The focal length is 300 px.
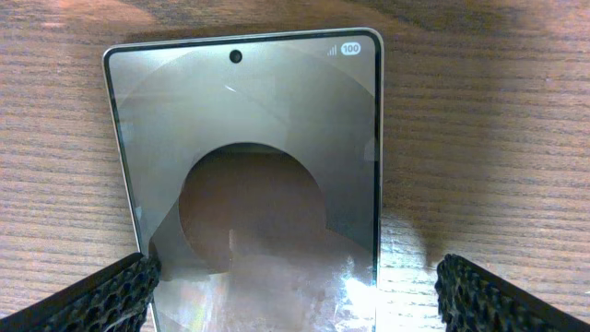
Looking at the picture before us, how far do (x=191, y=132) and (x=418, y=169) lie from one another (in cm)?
7.3

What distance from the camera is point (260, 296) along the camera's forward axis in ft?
0.350

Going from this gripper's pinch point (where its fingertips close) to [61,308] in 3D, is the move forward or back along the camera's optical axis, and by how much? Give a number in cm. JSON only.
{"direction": "back", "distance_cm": 3.4}

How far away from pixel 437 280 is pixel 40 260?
0.145 metres

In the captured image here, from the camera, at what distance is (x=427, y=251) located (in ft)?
0.334

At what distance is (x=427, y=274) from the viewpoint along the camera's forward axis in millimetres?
104

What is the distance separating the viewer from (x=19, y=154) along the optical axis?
0.100 metres

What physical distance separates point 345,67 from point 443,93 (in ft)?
0.101

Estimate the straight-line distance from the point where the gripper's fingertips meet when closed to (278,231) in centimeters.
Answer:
1.4

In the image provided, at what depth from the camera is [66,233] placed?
107mm

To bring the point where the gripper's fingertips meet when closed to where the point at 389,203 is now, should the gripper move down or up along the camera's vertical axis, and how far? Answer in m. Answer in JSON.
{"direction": "up", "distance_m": 0.022}

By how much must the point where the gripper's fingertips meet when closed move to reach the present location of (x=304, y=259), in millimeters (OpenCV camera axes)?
(3, -2, 8)

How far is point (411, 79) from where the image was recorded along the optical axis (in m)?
0.089

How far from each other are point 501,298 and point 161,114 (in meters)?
0.106

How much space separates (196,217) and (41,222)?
5.8cm

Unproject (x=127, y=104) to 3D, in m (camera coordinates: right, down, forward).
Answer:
(-0.054, -0.020, 0.094)

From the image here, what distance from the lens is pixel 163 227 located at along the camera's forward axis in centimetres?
10.3

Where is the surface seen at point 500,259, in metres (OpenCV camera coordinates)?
(0.069, 0.032, 0.101)

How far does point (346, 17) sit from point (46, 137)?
0.103 metres

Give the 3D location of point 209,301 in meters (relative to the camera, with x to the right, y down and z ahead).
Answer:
(-0.032, 0.049, 0.108)

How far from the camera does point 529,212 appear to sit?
9.7 cm

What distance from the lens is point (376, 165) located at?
0.095m
